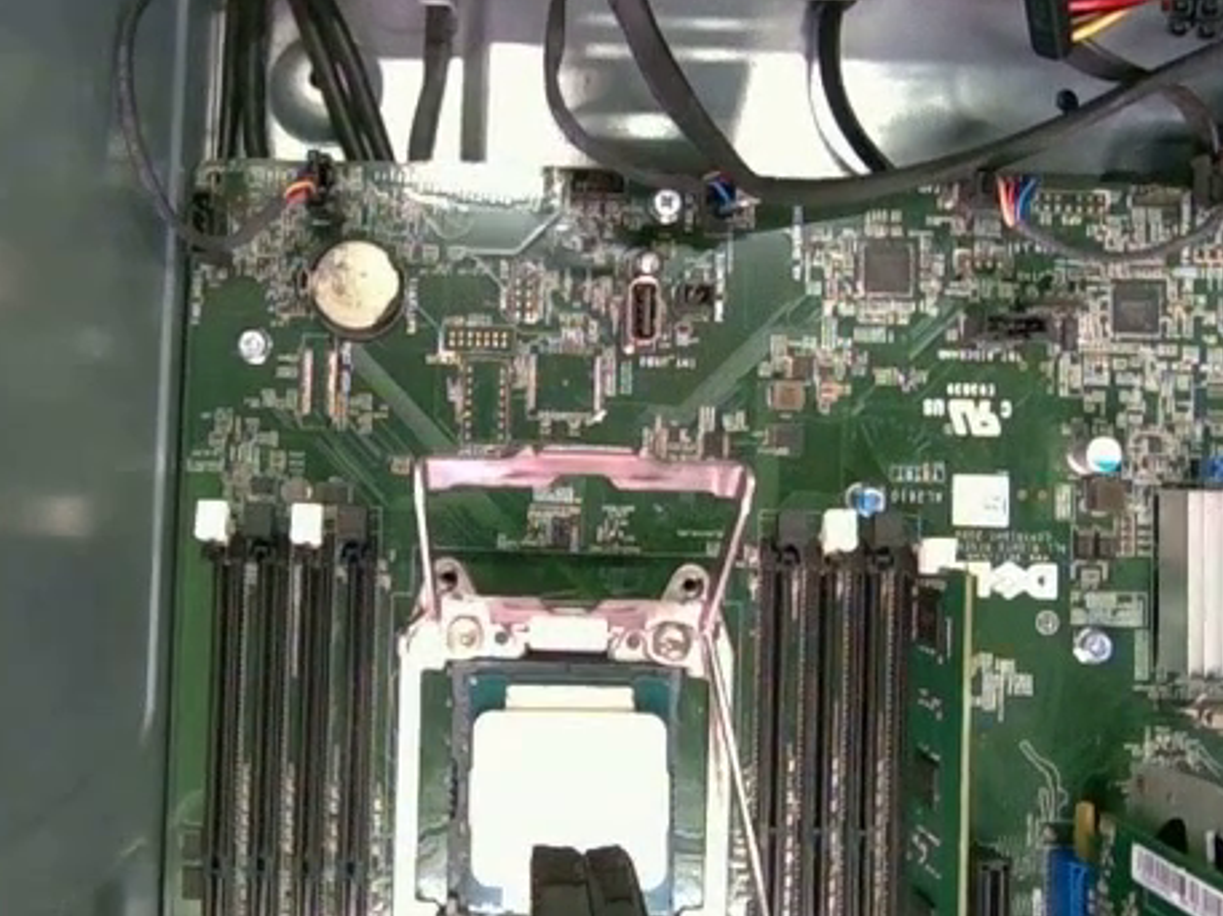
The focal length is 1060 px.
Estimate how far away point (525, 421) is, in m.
0.245
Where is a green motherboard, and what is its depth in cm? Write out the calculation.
Position in the image: (871, 403)
Opposite edges: (174, 599), (1153, 610)
Span in pixels = √((1153 − 174)² + (610 − 599)²) = 979 px
Actual span ≈ 22.5 cm
Depth = focal length × actual span ÷ span in pixels = 1060 × 22.5 ÷ 979 = 24.4 cm
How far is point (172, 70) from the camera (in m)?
0.238
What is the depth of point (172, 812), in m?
0.241
